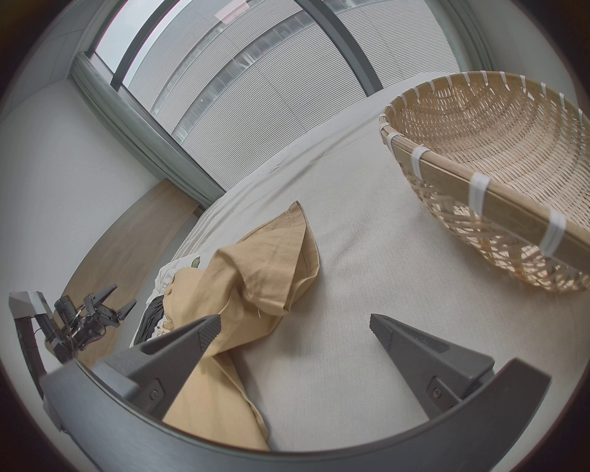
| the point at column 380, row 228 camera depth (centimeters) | 14.6 |
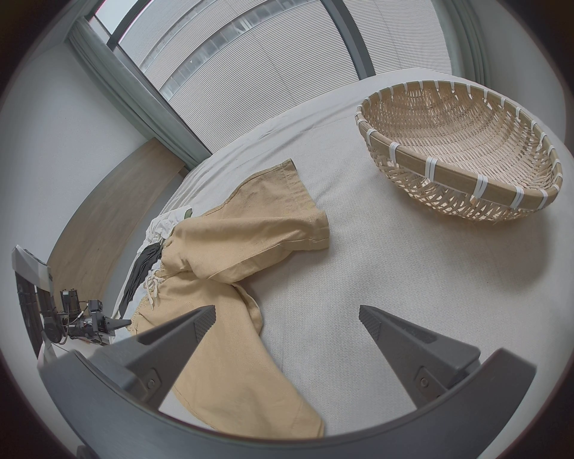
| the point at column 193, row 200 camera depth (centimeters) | 57.6 |
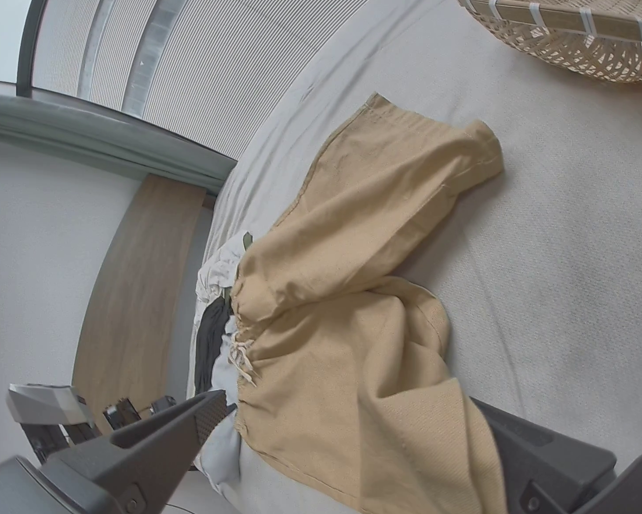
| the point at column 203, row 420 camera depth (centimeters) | 6.5 |
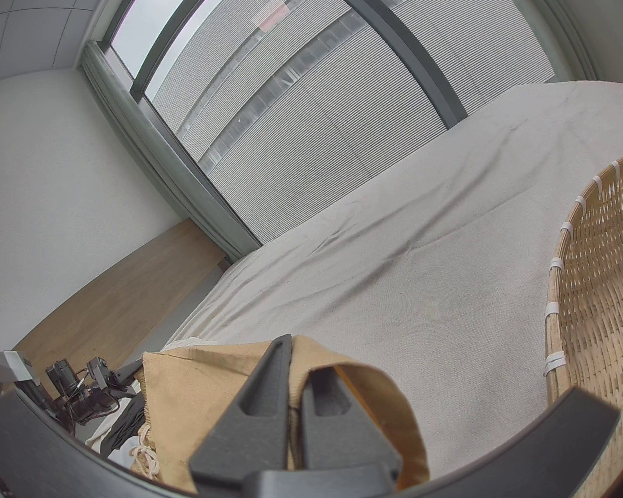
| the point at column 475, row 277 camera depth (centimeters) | 20.4 |
